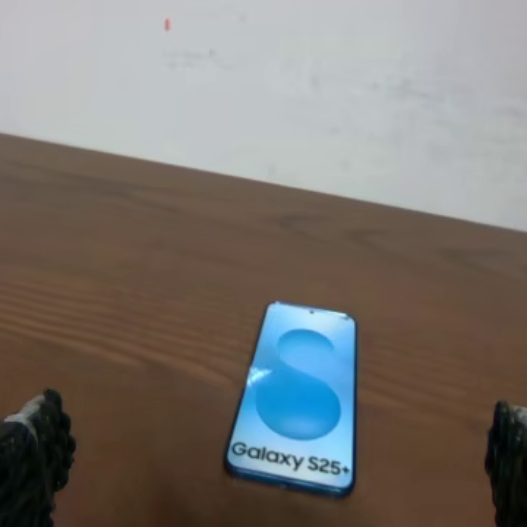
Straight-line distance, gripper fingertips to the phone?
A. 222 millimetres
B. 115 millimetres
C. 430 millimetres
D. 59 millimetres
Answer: A
